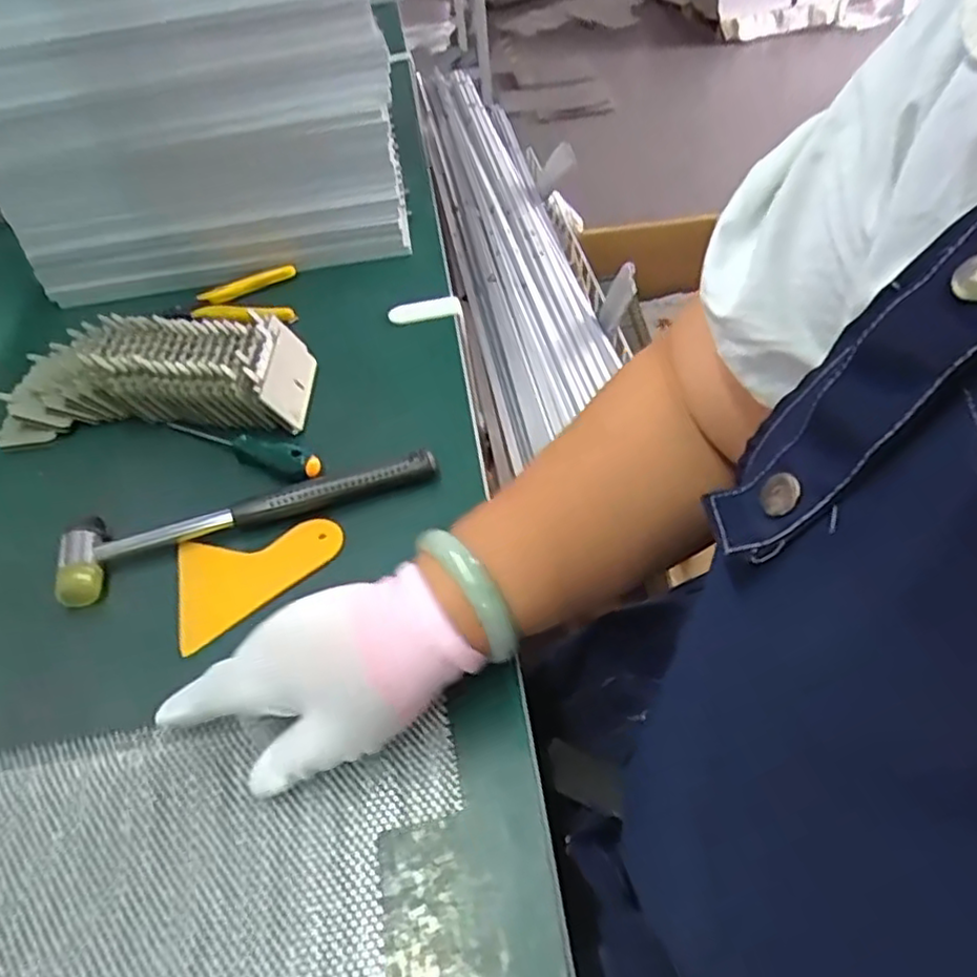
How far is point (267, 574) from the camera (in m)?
0.430
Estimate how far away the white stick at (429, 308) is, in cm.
59.9
